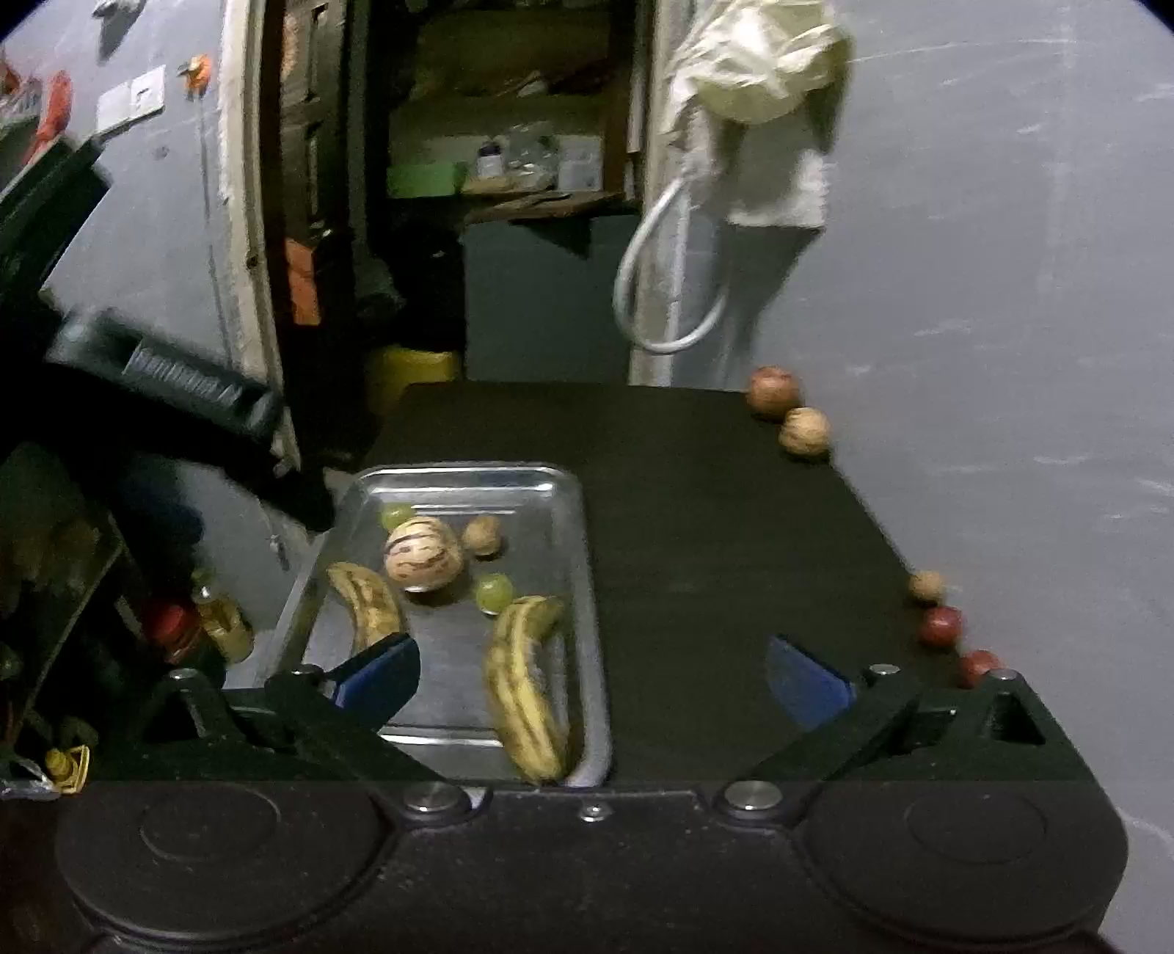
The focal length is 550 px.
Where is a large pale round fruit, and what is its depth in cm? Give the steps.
Position in the image: (422, 551)
Opposite edges: (386, 572), (456, 537)
Span in pixels = √((456 - 386)² + (572 - 537)²) = 78 px
Actual span ≈ 5.2 cm
Depth = focal length × actual span / span in pixels = 550 × 5.2 / 78 = 36.7 cm
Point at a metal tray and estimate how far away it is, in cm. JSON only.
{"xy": [446, 730], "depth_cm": 27.8}
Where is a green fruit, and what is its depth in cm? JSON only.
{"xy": [495, 591], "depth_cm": 34.3}
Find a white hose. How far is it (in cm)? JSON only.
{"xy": [621, 293], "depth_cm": 71.5}
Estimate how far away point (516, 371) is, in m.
1.300
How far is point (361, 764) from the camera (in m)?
0.061
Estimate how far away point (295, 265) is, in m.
1.379
